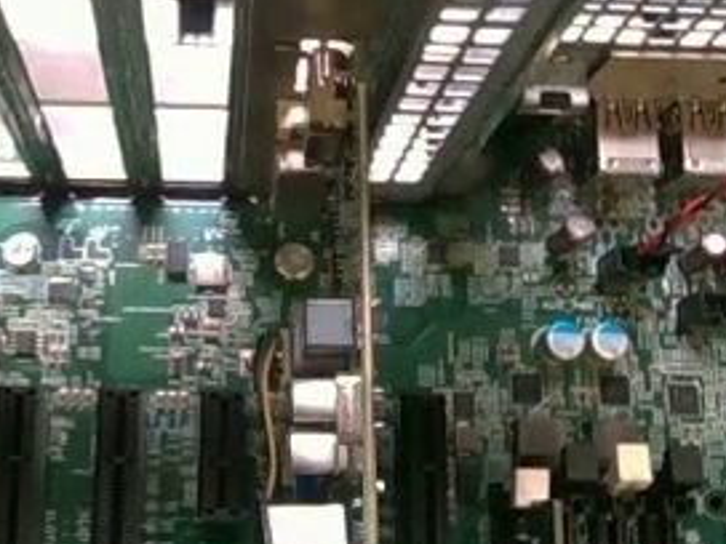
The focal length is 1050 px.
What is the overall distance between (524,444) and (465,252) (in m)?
0.043

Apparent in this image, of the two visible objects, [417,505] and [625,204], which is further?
[625,204]

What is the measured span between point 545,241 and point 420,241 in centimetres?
2.8

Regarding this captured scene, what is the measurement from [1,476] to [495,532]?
0.101m

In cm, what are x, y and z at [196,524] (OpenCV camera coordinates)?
(-3.4, 5.1, 20.9)

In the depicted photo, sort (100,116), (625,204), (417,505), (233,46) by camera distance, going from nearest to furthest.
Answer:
1. (233,46)
2. (100,116)
3. (417,505)
4. (625,204)

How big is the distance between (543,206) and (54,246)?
107 mm

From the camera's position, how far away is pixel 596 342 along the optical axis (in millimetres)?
225

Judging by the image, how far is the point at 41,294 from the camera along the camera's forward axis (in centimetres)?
21.6

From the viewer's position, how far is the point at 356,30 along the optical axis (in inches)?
6.22

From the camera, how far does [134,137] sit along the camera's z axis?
19.6 centimetres

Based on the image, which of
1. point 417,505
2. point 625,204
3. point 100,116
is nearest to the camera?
point 100,116

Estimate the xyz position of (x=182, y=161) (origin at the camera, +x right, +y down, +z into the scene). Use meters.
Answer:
(-0.037, -0.023, 0.212)

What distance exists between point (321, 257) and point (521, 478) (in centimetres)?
6.3

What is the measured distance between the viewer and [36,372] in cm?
21.2

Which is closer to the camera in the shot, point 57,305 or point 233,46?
point 233,46

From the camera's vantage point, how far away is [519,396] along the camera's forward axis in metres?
0.226

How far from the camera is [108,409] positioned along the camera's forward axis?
0.210 meters

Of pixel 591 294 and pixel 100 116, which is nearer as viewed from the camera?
pixel 100 116

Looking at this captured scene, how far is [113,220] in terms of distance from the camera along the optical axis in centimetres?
22.3

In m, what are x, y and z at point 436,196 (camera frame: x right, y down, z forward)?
(0.016, -0.017, 0.235)

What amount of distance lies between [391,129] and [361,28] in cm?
3.8

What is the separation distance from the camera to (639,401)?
0.230m
